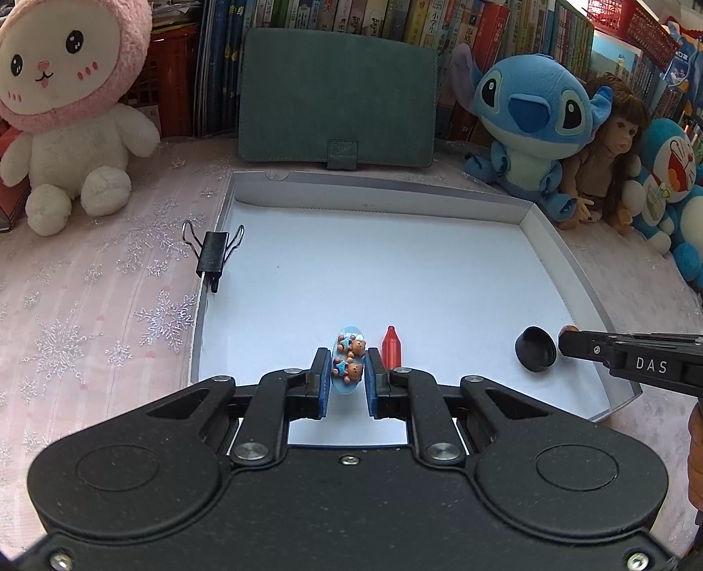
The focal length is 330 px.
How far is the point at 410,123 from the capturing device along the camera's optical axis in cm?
33.0

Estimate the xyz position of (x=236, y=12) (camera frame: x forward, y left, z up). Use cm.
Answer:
(24.3, 11.8, 27.7)

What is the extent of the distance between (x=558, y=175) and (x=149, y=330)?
0.441 m

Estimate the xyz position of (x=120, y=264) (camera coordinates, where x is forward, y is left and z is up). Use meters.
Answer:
(0.199, 0.169, 0.010)

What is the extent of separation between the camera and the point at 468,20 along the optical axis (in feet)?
1.000

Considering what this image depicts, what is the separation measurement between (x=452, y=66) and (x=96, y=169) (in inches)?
16.01

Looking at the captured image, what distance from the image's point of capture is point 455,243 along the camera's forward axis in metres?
0.279

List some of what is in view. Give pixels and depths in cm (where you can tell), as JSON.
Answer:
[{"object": "Stitch plush", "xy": [536, 119], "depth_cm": 27.4}, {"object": "black binder clip", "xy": [214, 257], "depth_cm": 17.7}, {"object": "green case", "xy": [338, 97], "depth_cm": 30.2}, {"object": "red crayon", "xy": [391, 347], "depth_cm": 18.7}, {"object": "bunny plush", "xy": [66, 110]}, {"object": "white box tray", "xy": [378, 189], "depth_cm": 27.2}]

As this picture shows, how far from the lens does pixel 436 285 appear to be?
0.243 m

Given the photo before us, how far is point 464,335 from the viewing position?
216 millimetres

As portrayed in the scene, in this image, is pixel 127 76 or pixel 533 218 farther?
pixel 533 218

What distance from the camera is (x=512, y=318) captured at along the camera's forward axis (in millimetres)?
235

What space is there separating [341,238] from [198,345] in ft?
0.468

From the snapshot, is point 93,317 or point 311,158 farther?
point 311,158

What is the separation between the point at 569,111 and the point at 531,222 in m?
0.133

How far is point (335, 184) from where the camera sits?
26.3 centimetres

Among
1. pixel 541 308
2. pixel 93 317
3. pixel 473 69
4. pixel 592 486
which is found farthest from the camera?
pixel 473 69

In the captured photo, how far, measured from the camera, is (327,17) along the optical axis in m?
0.289
